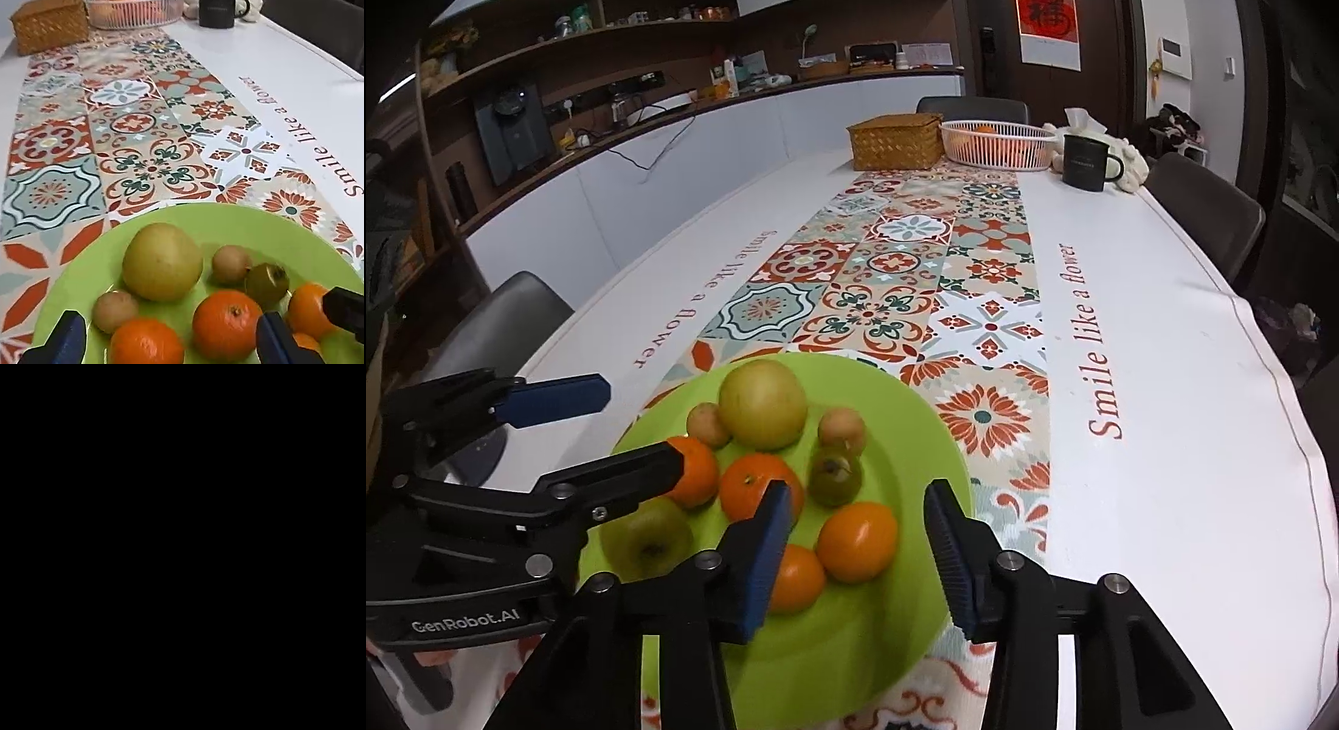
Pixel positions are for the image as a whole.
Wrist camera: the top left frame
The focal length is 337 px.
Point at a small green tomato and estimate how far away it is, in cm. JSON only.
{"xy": [266, 282], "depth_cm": 19.0}
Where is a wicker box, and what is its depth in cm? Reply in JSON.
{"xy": [51, 22], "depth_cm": 56.1}
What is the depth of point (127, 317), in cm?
18.9
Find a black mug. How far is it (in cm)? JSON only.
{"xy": [218, 5], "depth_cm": 60.9}
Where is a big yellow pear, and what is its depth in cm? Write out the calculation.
Location: (162, 262)
Edges: (145, 299), (180, 228)
Span in the image = sqrt((180 - 145)**2 + (299 - 228)**2) = 79 px
Real span ~ 4.8 cm
Distance = focal length * real span / span in the image = 337 * 4.8 / 79 = 20.5 cm
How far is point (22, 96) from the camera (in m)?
0.45
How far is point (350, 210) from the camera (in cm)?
27.4
